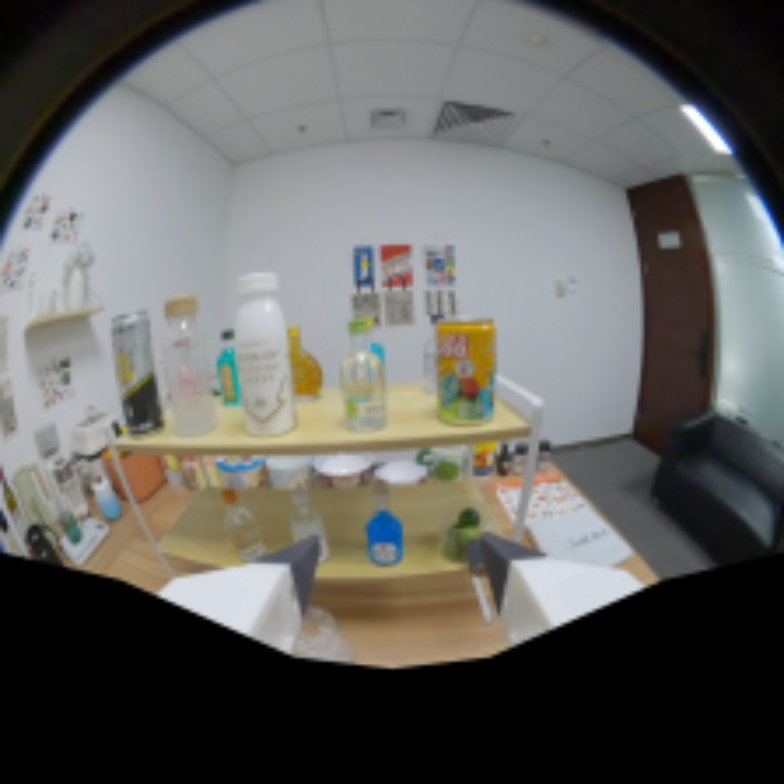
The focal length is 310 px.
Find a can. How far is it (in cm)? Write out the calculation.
Location: (467, 348)
Opposite edges: (439, 369), (495, 369)
Apparent size = 495 - 439 = 56 px
Actual size: about 4.9 cm
Distance from the camera = focal length * actual size / apparent size = 310 * 4.9 / 56 = 27.1 cm
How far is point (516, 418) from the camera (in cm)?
28.1
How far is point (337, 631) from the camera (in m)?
0.24
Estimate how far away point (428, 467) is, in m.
0.78
